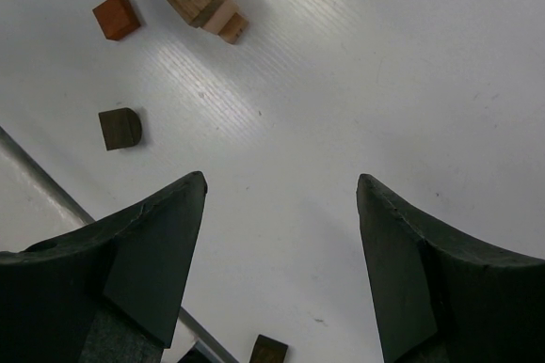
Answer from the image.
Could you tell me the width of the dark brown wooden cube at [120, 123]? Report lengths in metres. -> Somewhere near 0.033 m.
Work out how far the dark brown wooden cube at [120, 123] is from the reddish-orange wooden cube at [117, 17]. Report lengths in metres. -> Estimated: 0.093 m.
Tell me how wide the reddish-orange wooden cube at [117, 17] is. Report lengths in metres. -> I'd put it at 0.032 m.
